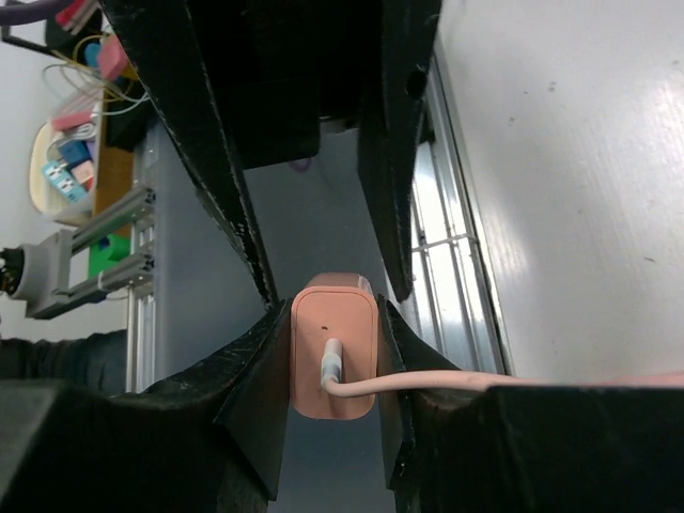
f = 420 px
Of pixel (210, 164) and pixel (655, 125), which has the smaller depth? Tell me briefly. Closer: pixel (210, 164)
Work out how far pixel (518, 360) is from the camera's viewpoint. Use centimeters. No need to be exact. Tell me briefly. I'd say 33 cm.
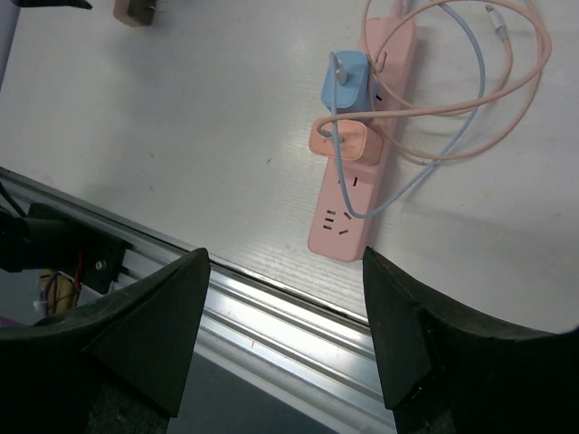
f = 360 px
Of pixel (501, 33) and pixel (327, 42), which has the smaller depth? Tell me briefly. Closer: pixel (501, 33)
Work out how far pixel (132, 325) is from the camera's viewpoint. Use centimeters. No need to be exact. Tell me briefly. I'd say 8 cm.
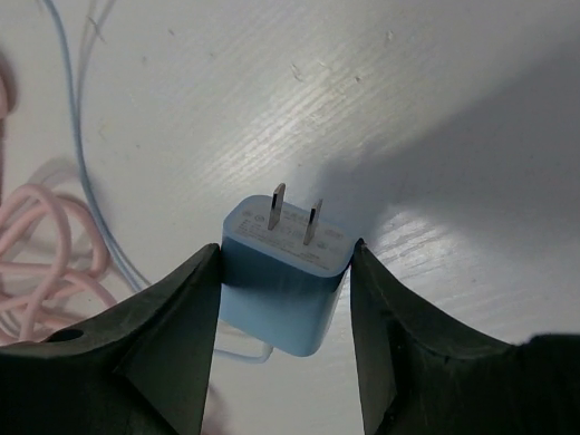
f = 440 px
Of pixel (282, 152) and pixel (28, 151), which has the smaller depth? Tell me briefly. Closer: pixel (282, 152)
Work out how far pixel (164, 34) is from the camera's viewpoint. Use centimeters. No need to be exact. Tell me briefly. I'd say 19 cm.
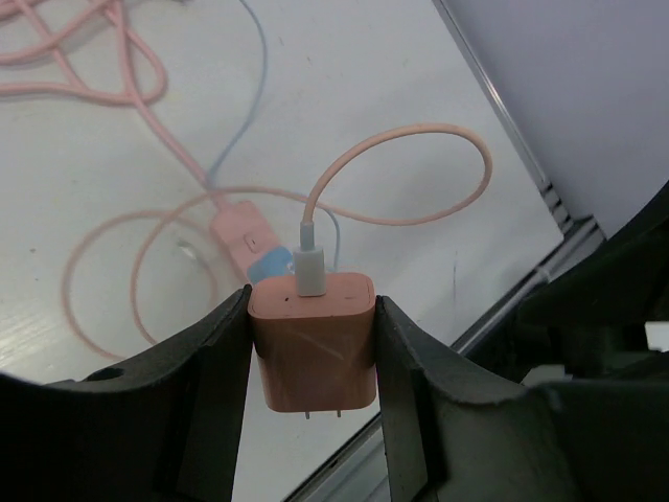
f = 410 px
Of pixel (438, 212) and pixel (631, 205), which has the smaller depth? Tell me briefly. Closer: pixel (438, 212)
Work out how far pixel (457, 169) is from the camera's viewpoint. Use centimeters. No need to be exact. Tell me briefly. I'd say 55 cm.
